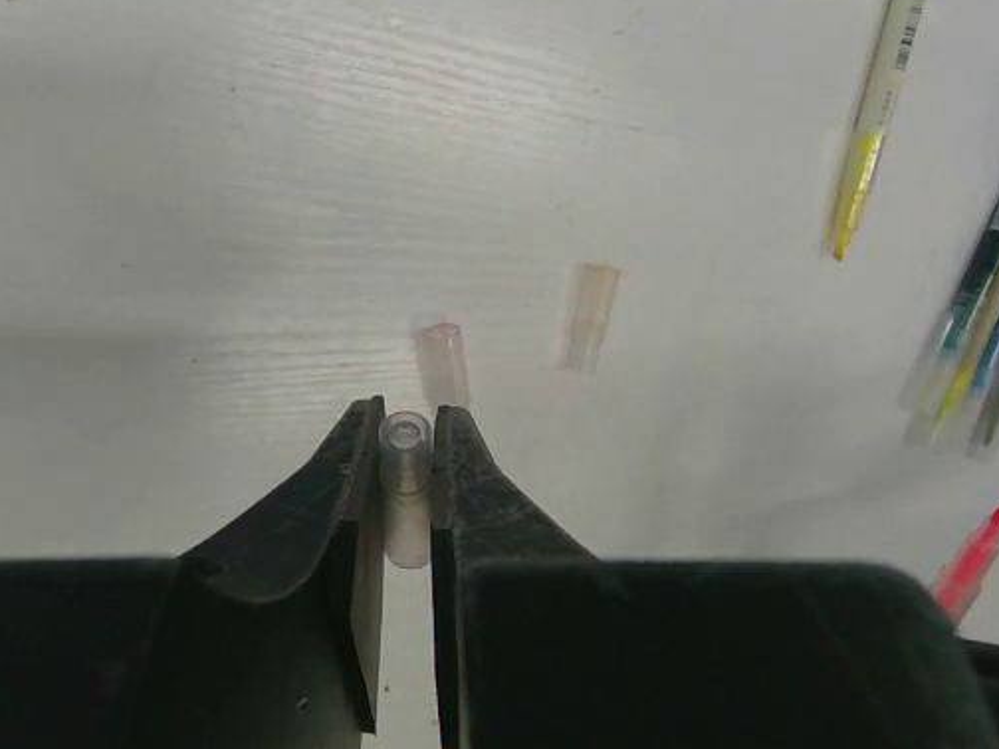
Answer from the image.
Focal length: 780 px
Operator: How far would the fingers have to move in a straight line to touch the yellow pen at <894, 36>? Use a full sentence.
Robot: Measured from the fingertips, the yellow pen at <894, 36> is 0.221 meters away.
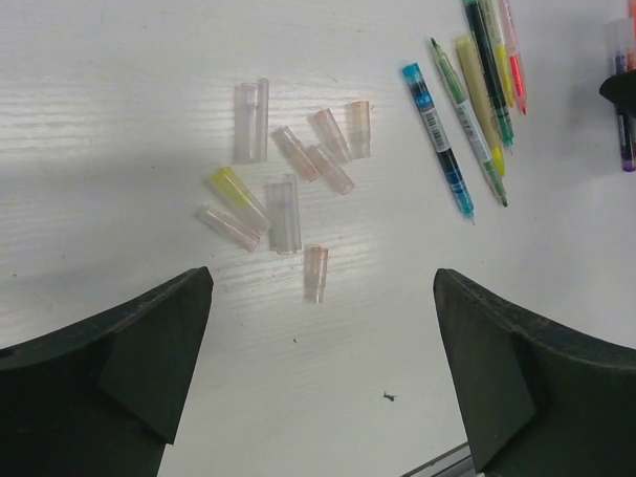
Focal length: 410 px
Operator: How far would the fingers have to move in a straight line to touch the yellow pen at <466, 51>? Use a full sentence.
Robot: Measured from the fingertips, the yellow pen at <466, 51> is 0.202 meters away.
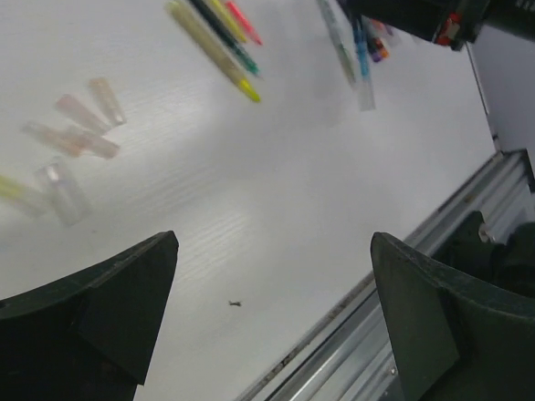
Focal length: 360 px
Operator: How far would the fingers have to move in a straight line to touch the slim yellow highlighter pen at <176, 7>? Use a full sentence.
Robot: Measured from the fingertips, the slim yellow highlighter pen at <176, 7> is 0.227 meters away.
